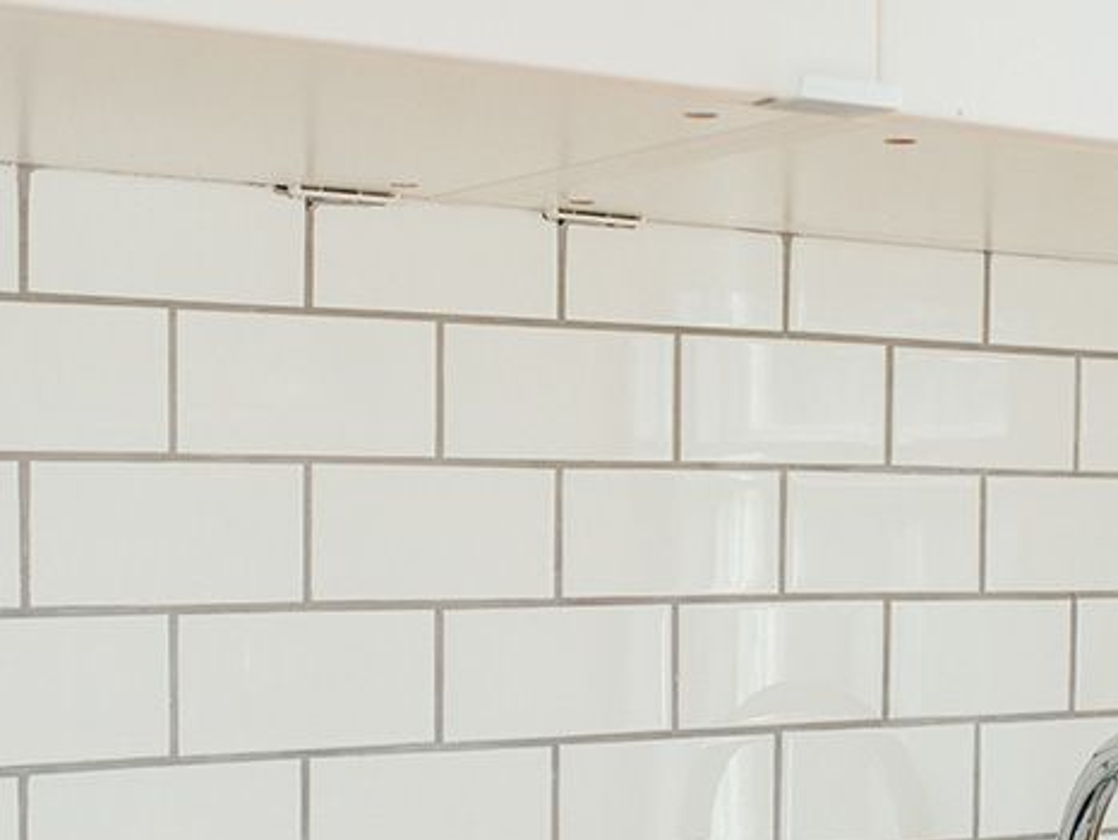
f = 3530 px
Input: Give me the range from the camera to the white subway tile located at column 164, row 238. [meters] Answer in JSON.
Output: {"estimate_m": 1.943}
